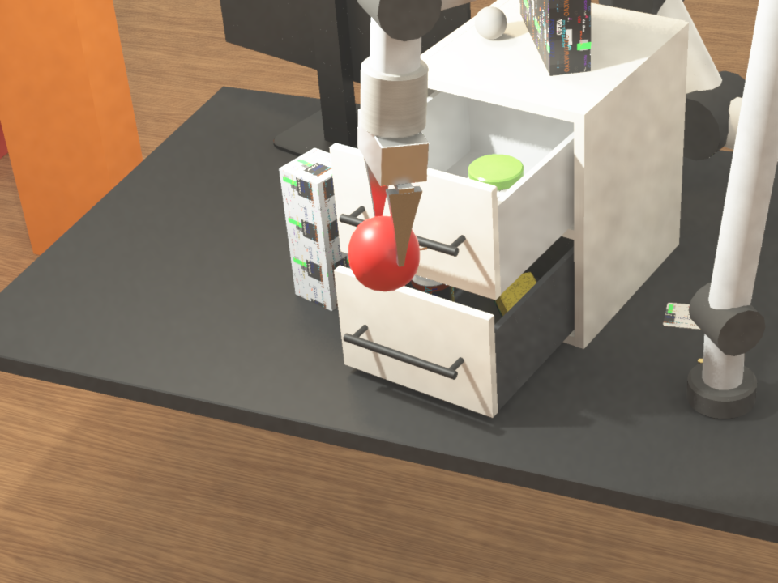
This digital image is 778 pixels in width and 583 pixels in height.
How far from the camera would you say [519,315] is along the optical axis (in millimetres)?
1804

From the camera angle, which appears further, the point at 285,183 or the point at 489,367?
the point at 285,183

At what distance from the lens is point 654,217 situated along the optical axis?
2.029 meters

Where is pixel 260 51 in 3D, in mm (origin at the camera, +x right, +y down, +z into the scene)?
(-218, -409, 2500)

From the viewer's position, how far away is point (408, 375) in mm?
1868

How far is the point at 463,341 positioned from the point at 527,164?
330mm

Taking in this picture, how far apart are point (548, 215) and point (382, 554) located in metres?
1.040

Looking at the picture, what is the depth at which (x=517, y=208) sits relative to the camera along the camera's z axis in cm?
172.2

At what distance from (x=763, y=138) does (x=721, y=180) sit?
67.4cm

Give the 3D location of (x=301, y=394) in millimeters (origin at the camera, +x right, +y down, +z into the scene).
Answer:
(-113, 134, 1909)

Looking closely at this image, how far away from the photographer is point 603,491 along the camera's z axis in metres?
1.725

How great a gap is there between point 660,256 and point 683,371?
0.823 ft

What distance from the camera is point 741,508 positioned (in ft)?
5.494

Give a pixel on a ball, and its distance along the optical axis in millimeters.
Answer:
(490, 23), 1916 millimeters

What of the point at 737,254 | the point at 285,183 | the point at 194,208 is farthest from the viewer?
the point at 194,208

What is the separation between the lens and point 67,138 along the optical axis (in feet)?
10.905

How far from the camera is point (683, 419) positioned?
71.31 inches

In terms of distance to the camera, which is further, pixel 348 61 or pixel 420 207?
pixel 348 61
